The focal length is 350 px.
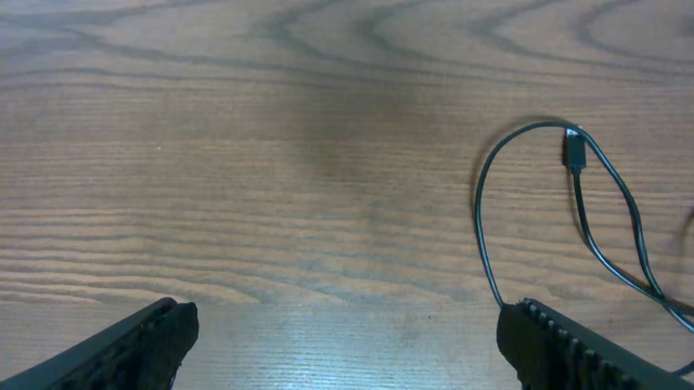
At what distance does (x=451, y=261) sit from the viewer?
11.75 inches

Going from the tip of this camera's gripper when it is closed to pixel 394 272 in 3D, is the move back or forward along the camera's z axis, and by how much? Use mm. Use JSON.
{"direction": "forward", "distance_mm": 203}

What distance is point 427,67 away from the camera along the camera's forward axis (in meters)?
0.330

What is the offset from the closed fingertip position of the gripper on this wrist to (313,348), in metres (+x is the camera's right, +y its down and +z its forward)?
(-0.028, 0.092, 0.194)

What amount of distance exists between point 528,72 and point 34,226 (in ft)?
1.551

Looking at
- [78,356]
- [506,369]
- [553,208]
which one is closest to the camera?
[78,356]

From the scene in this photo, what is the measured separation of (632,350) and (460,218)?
0.173m

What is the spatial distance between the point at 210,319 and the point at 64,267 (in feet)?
0.459

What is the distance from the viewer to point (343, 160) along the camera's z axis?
31.6cm

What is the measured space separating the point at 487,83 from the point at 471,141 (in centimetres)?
5.9

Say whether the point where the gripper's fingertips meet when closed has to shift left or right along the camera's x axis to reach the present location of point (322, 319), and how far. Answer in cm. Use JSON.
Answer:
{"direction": "left", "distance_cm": 2.1}

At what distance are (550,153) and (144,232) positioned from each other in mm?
367

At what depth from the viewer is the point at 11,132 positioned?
329 millimetres

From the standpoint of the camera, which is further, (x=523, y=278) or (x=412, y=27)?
(x=412, y=27)

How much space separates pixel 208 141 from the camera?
0.322 metres

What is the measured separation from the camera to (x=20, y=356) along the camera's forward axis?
293 millimetres

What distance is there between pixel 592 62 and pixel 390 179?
22.1cm

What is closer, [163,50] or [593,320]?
[593,320]

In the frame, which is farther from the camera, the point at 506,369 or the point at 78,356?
the point at 506,369

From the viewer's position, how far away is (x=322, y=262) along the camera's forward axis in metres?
0.301

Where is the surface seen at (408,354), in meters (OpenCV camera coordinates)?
(0.048, 0.130, 0.287)

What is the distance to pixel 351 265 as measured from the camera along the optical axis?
300mm

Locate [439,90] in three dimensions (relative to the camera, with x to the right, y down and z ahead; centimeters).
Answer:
(8.3, -9.8, 32.5)

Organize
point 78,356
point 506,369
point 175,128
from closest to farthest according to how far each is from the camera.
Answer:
point 78,356 → point 506,369 → point 175,128

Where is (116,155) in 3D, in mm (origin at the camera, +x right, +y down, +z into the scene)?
(-215, -38, 322)

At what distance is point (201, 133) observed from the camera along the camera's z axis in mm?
324

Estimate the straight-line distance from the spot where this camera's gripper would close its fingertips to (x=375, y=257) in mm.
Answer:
208
